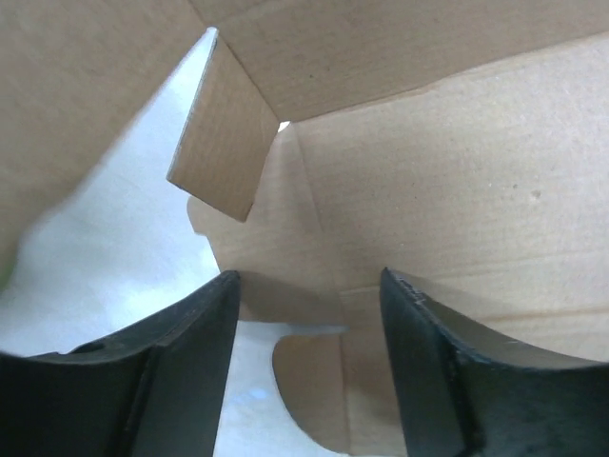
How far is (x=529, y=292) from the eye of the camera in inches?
5.48

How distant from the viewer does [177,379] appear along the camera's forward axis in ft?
0.271

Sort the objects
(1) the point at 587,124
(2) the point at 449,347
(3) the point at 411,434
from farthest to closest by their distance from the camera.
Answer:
(1) the point at 587,124
(3) the point at 411,434
(2) the point at 449,347

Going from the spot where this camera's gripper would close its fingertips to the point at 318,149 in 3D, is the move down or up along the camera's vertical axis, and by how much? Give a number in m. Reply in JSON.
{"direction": "up", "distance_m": 0.053}

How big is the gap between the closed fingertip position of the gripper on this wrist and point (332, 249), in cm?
1.8

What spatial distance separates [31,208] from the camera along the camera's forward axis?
7.82 inches

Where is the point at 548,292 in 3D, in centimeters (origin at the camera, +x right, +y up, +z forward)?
(8.8, -2.2, 13.7)

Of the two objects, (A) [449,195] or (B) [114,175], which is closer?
(A) [449,195]

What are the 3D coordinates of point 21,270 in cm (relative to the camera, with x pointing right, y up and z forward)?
(-16.5, -2.1, 21.0)

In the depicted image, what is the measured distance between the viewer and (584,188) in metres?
0.129

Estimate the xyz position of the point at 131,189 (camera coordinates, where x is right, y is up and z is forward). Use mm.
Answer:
(-89, 22, 184)

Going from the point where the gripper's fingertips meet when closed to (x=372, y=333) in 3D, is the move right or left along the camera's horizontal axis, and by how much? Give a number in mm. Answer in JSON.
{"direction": "right", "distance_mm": 27}

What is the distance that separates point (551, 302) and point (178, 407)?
0.430 ft

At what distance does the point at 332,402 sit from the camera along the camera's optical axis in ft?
0.547

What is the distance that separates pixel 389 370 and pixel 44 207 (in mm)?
195

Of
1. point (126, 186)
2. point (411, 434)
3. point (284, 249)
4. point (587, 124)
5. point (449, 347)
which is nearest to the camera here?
point (449, 347)

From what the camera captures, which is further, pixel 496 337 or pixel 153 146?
pixel 153 146

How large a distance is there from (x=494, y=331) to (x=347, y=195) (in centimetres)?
8.2

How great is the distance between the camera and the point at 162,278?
0.609ft

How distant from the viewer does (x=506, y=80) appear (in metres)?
0.131

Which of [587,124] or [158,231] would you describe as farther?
[158,231]

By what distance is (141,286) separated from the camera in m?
0.189

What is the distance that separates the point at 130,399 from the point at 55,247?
7.02 inches

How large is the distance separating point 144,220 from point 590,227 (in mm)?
189

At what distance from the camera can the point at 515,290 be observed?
0.140 m

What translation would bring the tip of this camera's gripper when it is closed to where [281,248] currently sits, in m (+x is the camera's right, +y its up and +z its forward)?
(-0.012, 0.012, 0.015)

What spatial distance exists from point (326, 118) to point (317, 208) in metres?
0.037
